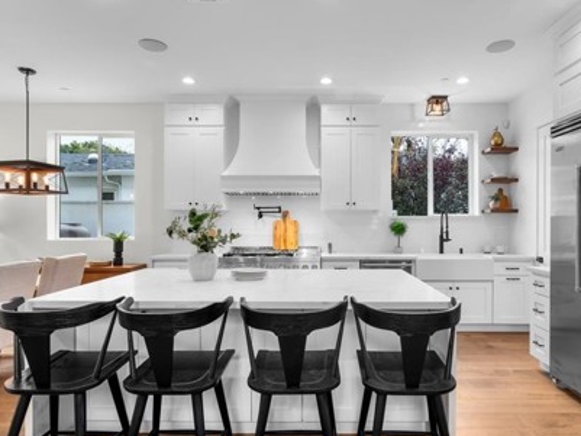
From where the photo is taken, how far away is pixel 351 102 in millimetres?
5195

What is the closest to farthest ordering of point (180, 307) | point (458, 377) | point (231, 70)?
point (180, 307) < point (458, 377) < point (231, 70)

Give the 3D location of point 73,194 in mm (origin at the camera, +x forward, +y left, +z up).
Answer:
(5978, 2949, 312)

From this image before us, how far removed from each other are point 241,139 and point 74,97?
2.21 meters

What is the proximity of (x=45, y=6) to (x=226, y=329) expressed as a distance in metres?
2.69

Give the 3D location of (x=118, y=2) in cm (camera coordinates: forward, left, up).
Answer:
(309, 120, 152)

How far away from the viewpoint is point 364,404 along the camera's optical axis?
2038mm

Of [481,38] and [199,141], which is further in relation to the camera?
[199,141]

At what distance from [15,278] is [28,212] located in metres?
3.00

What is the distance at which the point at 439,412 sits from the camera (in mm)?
1667

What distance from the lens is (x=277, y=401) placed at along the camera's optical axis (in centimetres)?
237

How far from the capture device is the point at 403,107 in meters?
5.52

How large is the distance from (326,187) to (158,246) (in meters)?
2.38

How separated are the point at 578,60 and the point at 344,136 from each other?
8.72ft

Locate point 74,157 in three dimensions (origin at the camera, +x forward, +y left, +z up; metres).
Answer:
(5.97, 2.92, 0.82)

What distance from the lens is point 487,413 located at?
270 cm

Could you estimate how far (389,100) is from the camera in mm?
5331

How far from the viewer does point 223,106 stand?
17.2ft

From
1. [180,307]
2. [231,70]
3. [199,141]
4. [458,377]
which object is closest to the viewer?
[180,307]

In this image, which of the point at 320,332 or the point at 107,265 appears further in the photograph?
the point at 107,265

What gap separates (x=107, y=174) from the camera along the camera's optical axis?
5.93 metres

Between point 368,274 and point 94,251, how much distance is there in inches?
168

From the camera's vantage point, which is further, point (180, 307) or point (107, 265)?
point (107, 265)
